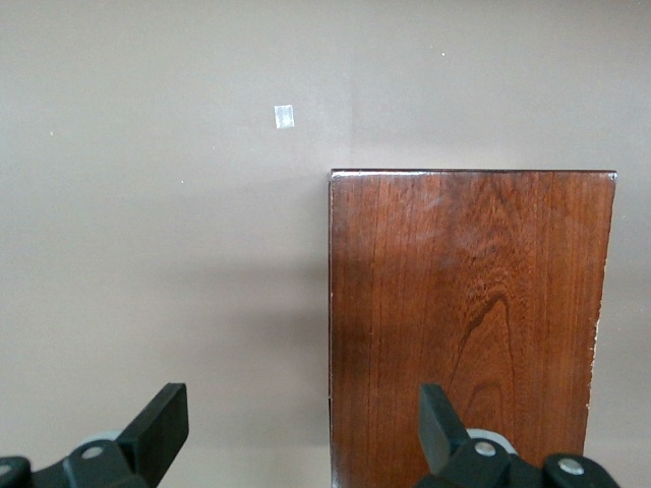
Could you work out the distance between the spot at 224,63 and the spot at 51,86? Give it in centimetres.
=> approximately 23.0 centimetres
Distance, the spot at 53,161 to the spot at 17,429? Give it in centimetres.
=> approximately 41.1 centimetres
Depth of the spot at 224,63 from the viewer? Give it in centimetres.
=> approximately 51.6 centimetres
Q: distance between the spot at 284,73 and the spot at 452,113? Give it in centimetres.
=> approximately 23.4 centimetres
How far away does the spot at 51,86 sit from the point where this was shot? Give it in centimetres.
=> approximately 51.4 centimetres
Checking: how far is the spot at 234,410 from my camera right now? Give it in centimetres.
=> approximately 60.0 centimetres
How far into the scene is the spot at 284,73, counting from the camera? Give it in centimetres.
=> approximately 52.0 centimetres
